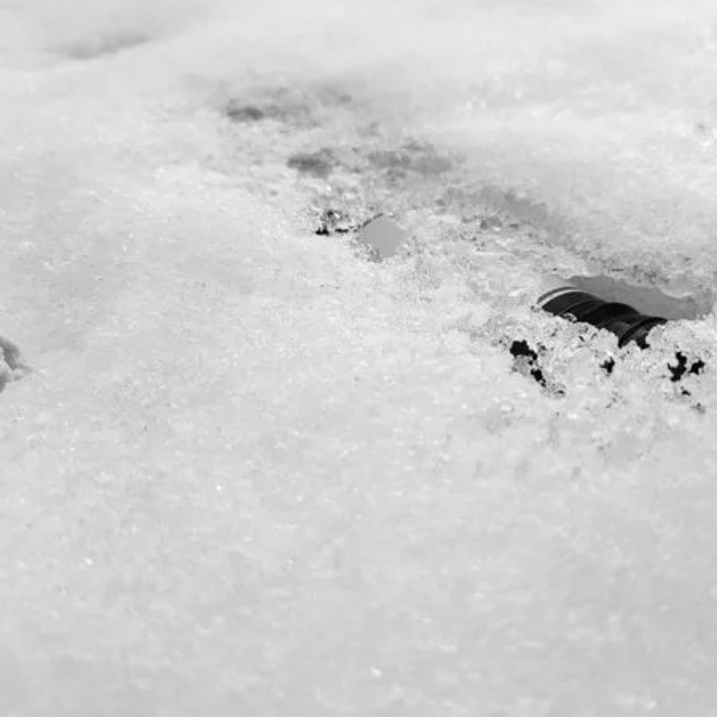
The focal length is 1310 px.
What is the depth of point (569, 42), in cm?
94.3
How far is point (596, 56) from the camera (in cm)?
92.8
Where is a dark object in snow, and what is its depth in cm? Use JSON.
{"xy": [603, 319], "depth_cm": 75.0}
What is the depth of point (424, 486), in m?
0.669
